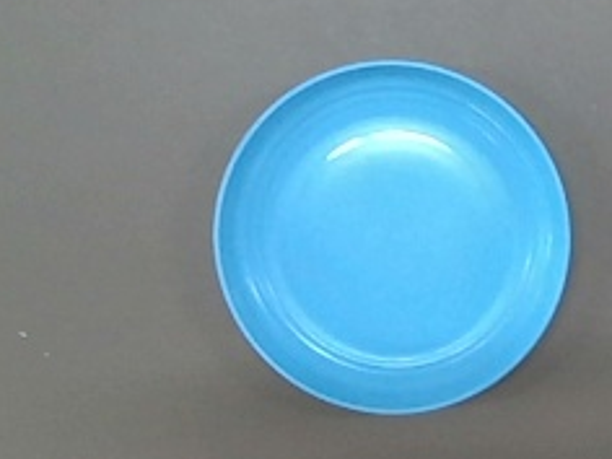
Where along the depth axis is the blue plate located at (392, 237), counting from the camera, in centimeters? Estimated at 57.6 cm.
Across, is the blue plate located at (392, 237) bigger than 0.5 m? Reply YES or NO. NO
